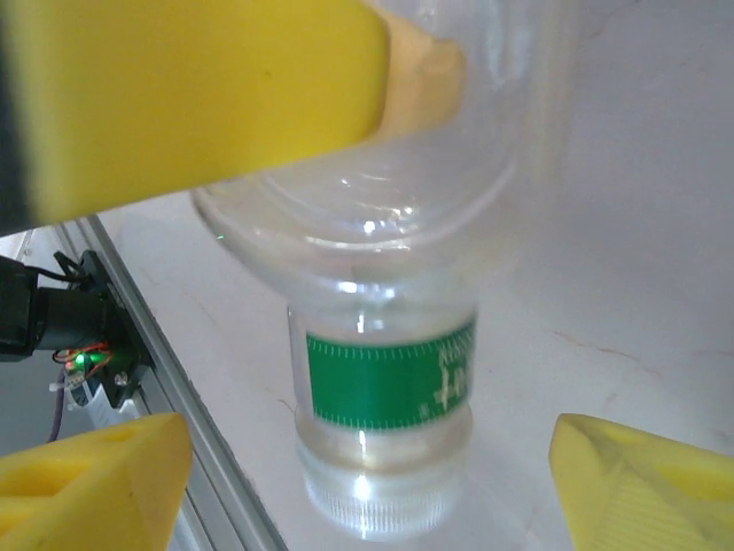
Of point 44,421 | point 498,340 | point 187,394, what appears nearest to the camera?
point 498,340

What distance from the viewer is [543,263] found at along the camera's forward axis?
0.726ft

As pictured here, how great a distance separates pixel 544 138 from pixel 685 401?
0.446 feet

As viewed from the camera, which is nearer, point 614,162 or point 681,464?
point 681,464

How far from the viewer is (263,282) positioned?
34.0 centimetres

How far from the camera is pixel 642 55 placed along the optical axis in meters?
0.21

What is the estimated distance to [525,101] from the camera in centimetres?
23.6

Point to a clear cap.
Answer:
(383, 505)

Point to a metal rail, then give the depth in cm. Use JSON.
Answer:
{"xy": [172, 379], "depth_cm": 39.9}

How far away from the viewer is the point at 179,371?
1.300ft

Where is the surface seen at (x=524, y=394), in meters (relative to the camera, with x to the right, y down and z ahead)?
(0.078, 0.057, 0.218)

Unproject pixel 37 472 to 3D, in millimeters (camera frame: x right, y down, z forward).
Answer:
(-52, 31, 71)

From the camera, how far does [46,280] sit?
511 mm

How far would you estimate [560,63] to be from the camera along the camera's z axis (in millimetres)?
230

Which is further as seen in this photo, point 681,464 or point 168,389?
point 168,389

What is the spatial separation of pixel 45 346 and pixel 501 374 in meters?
0.42

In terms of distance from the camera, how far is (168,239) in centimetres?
43.6

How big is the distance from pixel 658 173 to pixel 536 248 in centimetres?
6.1

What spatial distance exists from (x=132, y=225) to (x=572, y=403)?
0.46m
